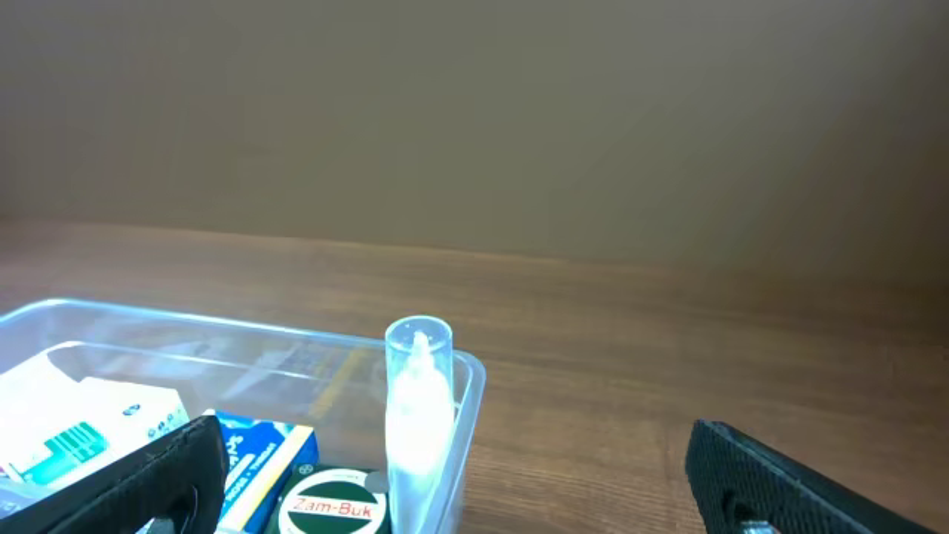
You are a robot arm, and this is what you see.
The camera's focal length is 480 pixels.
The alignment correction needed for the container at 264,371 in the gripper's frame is 13.6cm to the left and 12.2cm down.
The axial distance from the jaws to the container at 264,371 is 18.4cm.
